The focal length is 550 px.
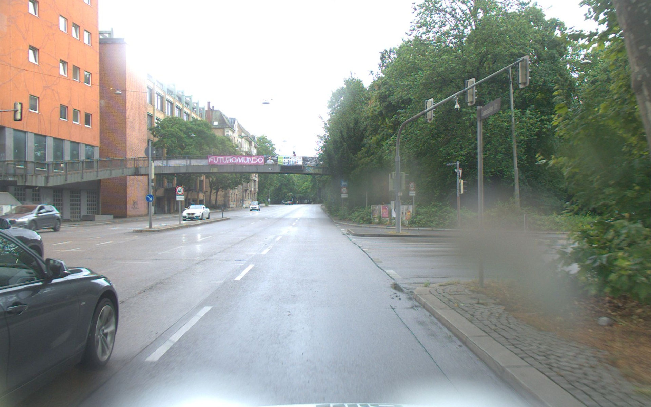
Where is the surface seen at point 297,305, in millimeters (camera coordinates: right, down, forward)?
(-513, 1537, 8428)

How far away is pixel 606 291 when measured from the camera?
7.10m

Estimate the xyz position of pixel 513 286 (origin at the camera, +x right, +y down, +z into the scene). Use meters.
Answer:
(3.22, 1.45, 9.65)

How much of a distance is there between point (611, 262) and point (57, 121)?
52073 millimetres

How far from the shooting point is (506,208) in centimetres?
3812

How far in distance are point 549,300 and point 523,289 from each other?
135 cm

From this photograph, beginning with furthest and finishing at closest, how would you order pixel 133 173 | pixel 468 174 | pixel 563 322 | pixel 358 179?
pixel 133 173
pixel 358 179
pixel 468 174
pixel 563 322

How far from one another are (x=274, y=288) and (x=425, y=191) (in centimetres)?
3648

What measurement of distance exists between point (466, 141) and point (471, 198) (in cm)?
684

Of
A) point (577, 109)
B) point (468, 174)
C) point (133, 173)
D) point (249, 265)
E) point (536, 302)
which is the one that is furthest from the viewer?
point (133, 173)

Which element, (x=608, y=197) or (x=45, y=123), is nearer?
(x=608, y=197)

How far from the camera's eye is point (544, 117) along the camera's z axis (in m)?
38.4

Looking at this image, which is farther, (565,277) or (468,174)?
(468,174)

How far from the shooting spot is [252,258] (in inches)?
616

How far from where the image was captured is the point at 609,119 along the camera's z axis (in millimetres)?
8635

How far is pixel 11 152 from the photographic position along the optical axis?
143ft

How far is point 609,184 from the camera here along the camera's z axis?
858 cm

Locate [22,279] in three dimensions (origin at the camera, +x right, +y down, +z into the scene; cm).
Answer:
(-235, 58, 417)

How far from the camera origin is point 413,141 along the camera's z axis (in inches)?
1657

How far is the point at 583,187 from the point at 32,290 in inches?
325

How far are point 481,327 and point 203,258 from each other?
10.7 m

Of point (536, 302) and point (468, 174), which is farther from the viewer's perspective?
point (468, 174)

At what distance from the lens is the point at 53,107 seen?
49.2m
